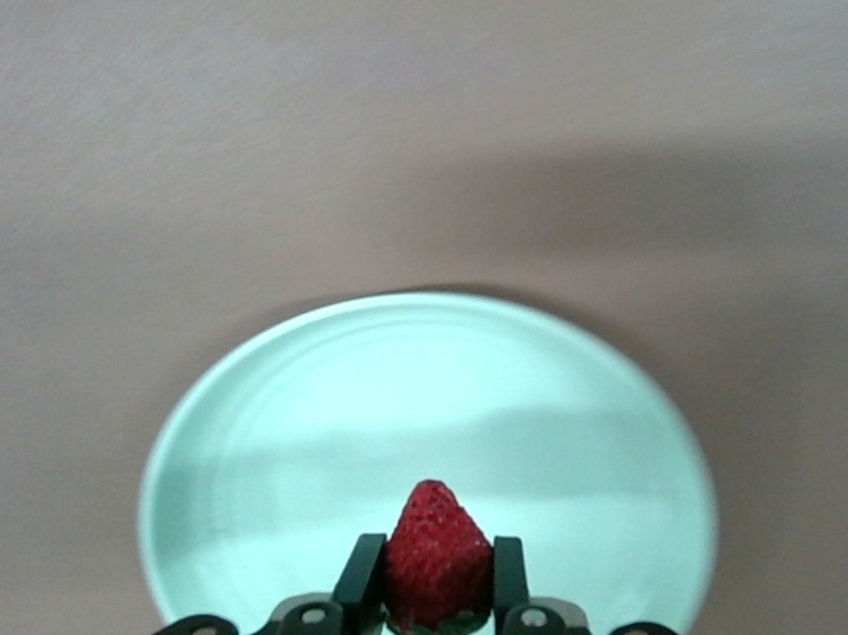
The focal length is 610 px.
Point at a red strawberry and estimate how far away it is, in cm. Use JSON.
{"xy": [438, 554], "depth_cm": 13.6}
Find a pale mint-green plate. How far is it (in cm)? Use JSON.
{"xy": [295, 450], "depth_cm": 22.2}
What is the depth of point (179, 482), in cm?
20.9
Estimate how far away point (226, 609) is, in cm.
23.6
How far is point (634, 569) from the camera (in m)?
0.235
